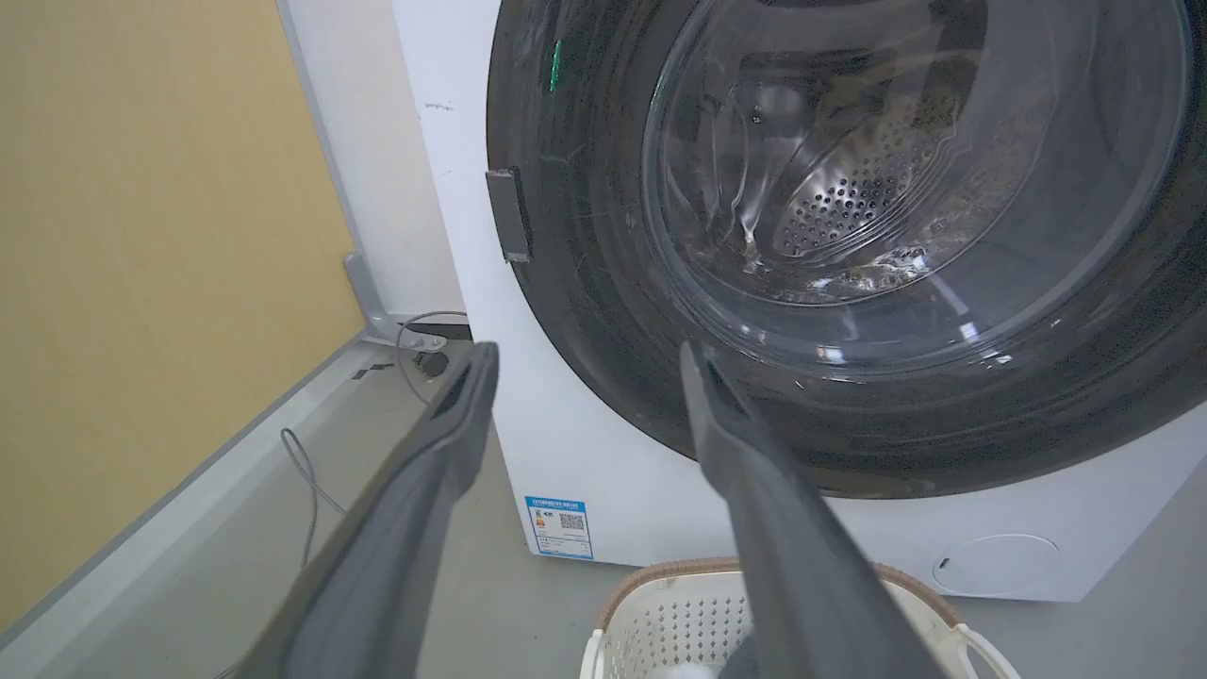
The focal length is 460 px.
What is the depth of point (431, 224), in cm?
99.8
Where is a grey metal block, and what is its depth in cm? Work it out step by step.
Pixel: (508, 215)
Opposite edges: (501, 170), (520, 263)
Size in pixels = √((520 - 501)² + (263 - 170)²) = 95 px
Real size ≈ 6.3 cm
Depth = focal length × real size / size in pixels = 460 × 6.3 / 95 = 30.5 cm
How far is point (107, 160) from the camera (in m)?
0.561
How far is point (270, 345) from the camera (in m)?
0.834
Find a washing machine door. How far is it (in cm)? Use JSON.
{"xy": [585, 310], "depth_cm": 34.5}
